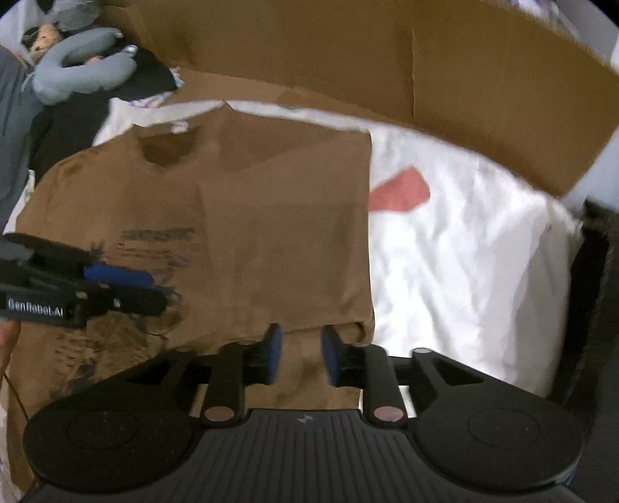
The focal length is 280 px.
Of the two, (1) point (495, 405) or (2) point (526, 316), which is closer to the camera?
(1) point (495, 405)

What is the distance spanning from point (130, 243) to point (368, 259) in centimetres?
27.3

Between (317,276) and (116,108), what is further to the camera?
(116,108)

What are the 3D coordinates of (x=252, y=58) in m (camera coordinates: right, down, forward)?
(-0.099, -0.373, 0.409)

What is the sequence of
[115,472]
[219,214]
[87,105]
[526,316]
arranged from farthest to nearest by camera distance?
1. [87,105]
2. [219,214]
3. [526,316]
4. [115,472]

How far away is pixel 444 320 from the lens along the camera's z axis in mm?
229

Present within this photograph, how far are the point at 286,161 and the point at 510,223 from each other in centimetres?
25.9

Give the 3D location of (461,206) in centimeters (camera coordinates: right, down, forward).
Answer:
(16.3, -6.4, 26.7)

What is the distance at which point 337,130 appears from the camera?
0.322 m

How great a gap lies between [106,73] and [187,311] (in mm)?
565

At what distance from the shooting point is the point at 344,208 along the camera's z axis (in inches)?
11.04

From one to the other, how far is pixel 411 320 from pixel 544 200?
0.229 meters

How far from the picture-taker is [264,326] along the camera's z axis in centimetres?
24.3

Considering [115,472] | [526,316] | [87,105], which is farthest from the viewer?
[87,105]

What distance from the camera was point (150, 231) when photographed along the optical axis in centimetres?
30.2

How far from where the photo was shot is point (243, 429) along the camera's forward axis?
5.2 centimetres

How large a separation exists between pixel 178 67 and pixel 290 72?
376 mm

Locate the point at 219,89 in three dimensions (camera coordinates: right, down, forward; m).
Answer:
(-0.169, -0.342, 0.461)

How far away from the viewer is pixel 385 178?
11.63 inches

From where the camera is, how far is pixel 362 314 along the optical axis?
0.238 m

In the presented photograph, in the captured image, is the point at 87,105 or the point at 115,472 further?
the point at 87,105

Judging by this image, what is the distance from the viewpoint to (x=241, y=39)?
37.5 centimetres

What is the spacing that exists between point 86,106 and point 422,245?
1.992 feet
